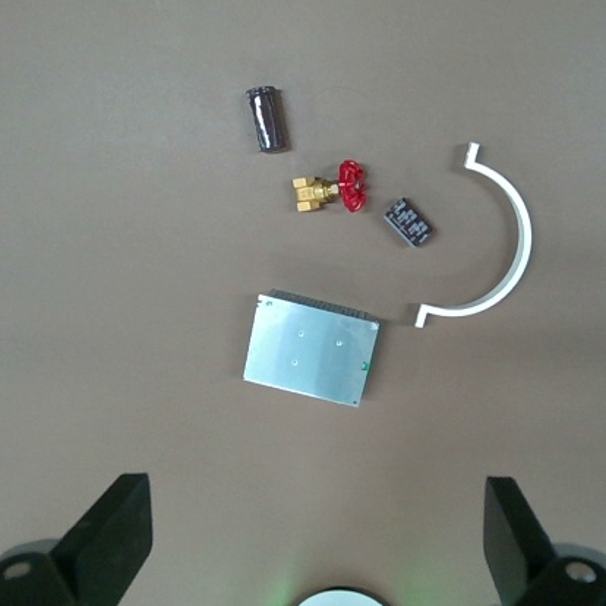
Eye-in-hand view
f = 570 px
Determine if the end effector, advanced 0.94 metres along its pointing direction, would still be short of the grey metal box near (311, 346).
no
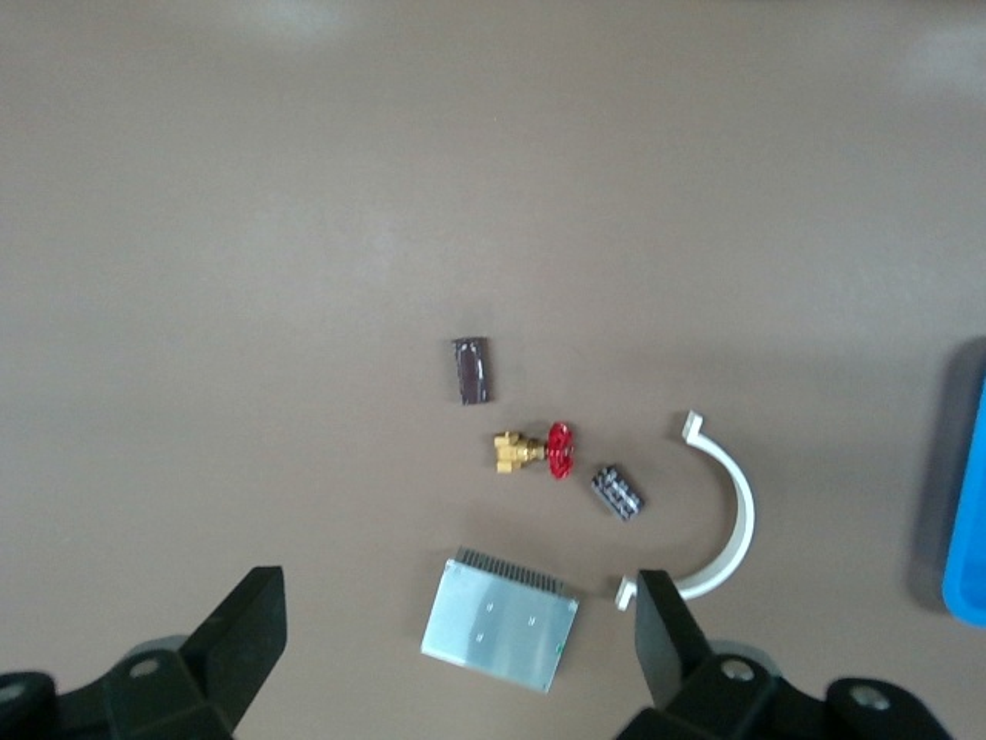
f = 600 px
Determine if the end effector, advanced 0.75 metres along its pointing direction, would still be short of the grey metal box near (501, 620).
no
